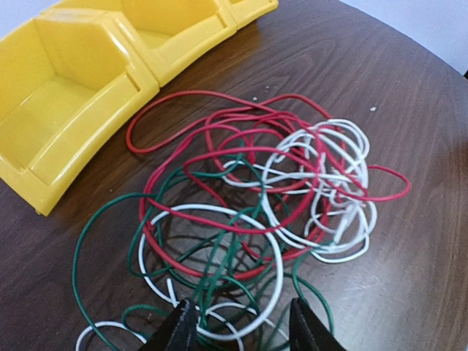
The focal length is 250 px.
Measured against the claw, the yellow divided tray @ (x=82, y=66) lies left.
Looking through the camera, the yellow divided tray @ (x=82, y=66) is about seventeen centimetres away.
